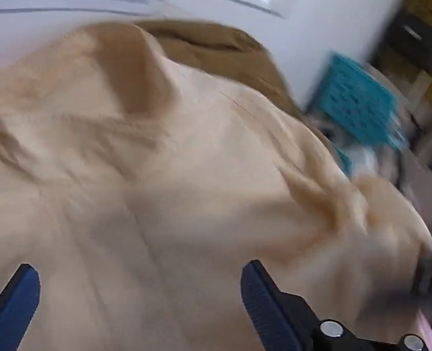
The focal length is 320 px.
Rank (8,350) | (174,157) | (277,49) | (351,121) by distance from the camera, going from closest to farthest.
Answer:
(8,350)
(174,157)
(277,49)
(351,121)

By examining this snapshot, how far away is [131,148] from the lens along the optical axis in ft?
0.868

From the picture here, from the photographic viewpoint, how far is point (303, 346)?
0.071 meters

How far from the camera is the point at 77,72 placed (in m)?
0.246

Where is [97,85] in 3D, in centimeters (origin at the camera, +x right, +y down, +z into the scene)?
(-10.0, -8.0, 25.6)

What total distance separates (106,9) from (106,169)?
0.212 meters

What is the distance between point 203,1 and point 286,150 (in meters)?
0.256

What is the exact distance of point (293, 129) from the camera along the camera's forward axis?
0.332 meters

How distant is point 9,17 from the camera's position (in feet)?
0.836

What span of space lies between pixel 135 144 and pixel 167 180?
4.3cm

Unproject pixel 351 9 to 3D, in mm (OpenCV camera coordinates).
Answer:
(401, -449, 743)

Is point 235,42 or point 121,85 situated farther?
point 235,42

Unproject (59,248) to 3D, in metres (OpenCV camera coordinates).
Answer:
(-0.110, 0.052, 0.204)

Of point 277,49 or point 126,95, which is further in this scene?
point 277,49

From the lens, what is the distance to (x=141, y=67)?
0.849 ft

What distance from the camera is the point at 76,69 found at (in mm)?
246

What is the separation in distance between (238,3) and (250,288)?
0.484 m

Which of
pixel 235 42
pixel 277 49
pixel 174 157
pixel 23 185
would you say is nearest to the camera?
pixel 23 185

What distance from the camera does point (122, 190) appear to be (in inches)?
10.12

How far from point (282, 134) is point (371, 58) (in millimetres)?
973

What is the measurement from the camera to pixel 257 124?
32.0 cm

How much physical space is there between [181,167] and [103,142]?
0.232ft

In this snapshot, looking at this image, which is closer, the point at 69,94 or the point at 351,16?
the point at 69,94
